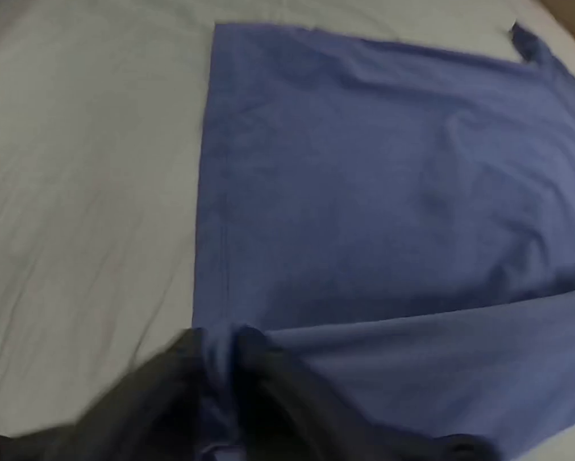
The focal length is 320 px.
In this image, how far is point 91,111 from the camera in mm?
212

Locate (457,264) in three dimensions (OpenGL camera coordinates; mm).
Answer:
(113, -24, -198)

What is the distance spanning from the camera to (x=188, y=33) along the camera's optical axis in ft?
0.891

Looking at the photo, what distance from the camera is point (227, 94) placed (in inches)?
9.22

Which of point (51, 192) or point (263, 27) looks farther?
point (263, 27)

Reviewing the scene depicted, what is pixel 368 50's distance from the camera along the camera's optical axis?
0.288m

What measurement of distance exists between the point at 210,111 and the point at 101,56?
0.471ft

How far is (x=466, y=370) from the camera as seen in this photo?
171 mm

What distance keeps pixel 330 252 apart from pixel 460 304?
0.092 meters

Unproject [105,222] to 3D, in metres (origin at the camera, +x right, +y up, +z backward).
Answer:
(-0.110, 0.003, -0.176)

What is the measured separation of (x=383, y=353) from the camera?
168 millimetres

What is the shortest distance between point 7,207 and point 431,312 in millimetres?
287

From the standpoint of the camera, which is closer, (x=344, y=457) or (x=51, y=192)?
(x=344, y=457)

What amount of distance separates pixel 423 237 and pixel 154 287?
166 millimetres

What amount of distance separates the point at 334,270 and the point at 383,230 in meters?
0.042

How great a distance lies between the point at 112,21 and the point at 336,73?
0.846 ft

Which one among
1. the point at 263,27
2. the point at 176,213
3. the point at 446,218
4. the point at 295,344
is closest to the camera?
the point at 295,344

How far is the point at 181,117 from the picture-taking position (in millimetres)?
220

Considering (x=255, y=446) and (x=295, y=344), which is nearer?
(x=255, y=446)

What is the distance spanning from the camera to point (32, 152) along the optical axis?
7.40 inches

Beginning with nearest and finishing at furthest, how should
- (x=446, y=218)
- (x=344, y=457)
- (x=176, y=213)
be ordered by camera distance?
1. (x=344, y=457)
2. (x=176, y=213)
3. (x=446, y=218)

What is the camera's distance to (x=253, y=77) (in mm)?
246

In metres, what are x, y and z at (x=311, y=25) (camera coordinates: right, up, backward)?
(0.035, 0.217, -0.302)
